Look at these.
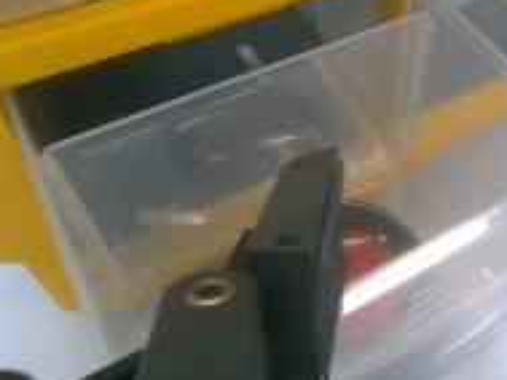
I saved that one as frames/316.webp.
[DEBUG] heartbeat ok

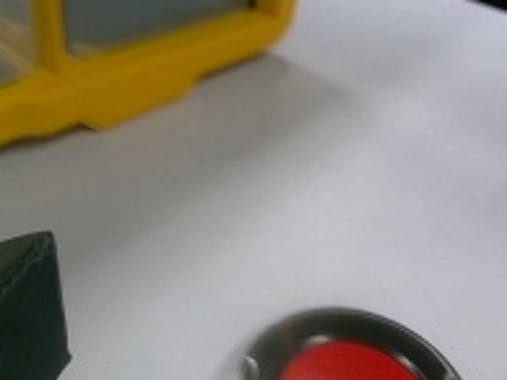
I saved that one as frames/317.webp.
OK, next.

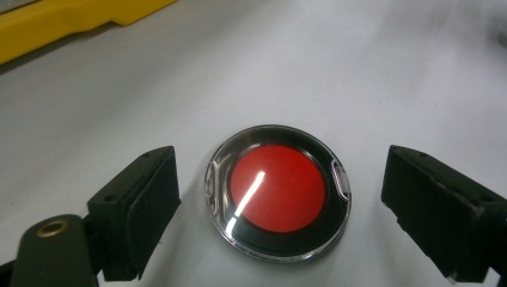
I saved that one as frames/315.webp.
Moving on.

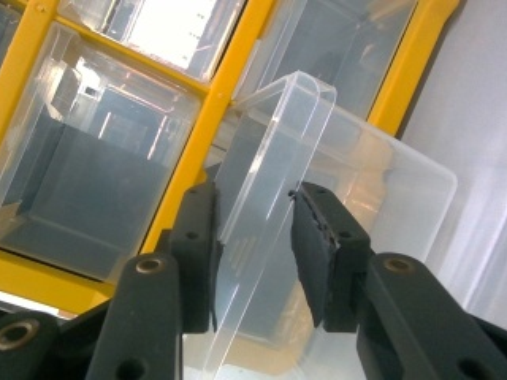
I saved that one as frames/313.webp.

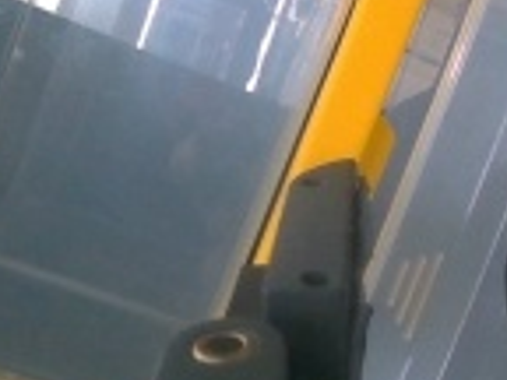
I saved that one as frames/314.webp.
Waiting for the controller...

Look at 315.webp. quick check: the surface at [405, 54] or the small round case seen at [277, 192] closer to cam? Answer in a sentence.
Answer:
The nearer to the camera, of the surface at [405, 54] and the small round case seen at [277, 192], is the small round case seen at [277, 192].
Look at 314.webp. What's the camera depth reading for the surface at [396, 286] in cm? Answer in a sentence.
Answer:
The camera sees the surface at [396, 286] at a depth of 9.1 cm.
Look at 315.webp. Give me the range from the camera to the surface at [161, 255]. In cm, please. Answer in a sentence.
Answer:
The z-distance from the camera to the surface at [161, 255] is 10.0 cm.
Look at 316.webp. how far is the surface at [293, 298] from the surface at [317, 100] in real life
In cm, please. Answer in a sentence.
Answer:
The actual distance between the surface at [317, 100] and the surface at [293, 298] is close to 11.3 cm.
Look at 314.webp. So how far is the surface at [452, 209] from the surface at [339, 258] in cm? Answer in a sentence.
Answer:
The estimated distance from the surface at [339, 258] to the surface at [452, 209] is 1.8 cm.
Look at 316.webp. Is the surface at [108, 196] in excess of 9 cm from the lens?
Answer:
Yes.
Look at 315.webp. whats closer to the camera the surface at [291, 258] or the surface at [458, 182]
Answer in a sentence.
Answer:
Of the surface at [291, 258] and the surface at [458, 182], the camera is closer to the surface at [458, 182].
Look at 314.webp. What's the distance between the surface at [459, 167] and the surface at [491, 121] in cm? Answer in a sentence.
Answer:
The real-world distance between the surface at [459, 167] and the surface at [491, 121] is approximately 0.7 cm.
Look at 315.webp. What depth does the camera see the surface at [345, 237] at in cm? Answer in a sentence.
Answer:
The surface at [345, 237] is at a depth of 11.1 cm.
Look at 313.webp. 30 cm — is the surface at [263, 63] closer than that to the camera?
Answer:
Yes.
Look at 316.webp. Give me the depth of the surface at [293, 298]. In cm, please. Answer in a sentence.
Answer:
The picture puts the surface at [293, 298] at a depth of 7.6 cm.
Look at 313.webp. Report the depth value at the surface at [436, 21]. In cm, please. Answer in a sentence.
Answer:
The surface at [436, 21] is at a depth of 21.1 cm.
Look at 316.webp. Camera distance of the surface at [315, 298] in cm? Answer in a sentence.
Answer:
The depth of the surface at [315, 298] is 7.6 cm.
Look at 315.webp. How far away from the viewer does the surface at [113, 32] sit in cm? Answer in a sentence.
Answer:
Along the camera's viewing axis, the surface at [113, 32] is 16.6 cm out.
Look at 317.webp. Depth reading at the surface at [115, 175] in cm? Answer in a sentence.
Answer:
Measured from the camera, the surface at [115, 175] is 21.0 cm away.
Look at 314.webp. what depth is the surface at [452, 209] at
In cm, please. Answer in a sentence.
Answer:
Looking through the camera, the surface at [452, 209] is about 8.9 cm away.
